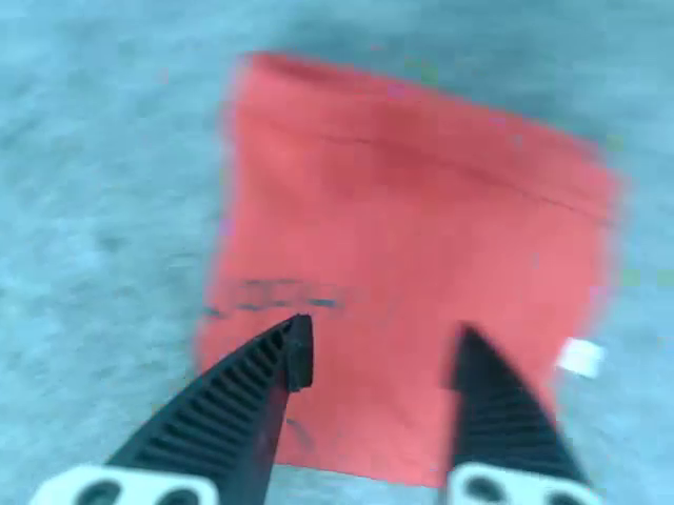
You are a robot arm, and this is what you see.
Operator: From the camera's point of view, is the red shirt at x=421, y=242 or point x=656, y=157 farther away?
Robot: point x=656, y=157
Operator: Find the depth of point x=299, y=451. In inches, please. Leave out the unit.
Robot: 8.1
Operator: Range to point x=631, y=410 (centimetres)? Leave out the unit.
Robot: 23.6
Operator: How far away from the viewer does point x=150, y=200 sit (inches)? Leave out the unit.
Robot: 7.5
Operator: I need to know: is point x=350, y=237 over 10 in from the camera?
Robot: no
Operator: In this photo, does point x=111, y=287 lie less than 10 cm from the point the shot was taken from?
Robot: no
